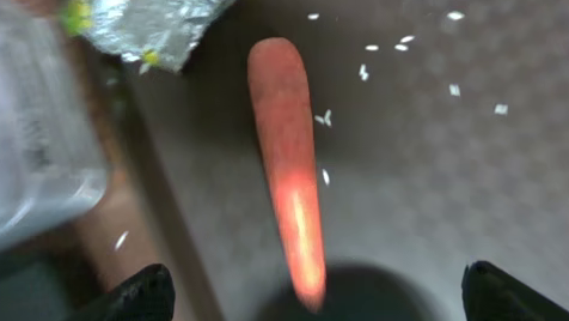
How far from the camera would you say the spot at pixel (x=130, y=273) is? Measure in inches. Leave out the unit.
8.6
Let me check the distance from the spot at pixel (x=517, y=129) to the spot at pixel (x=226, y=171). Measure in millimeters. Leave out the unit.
164
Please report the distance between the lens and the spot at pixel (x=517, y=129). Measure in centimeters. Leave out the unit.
20.6
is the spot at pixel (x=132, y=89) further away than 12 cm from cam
Yes
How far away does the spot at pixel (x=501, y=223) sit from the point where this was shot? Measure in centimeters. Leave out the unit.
20.4
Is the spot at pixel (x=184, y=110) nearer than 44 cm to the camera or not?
Yes
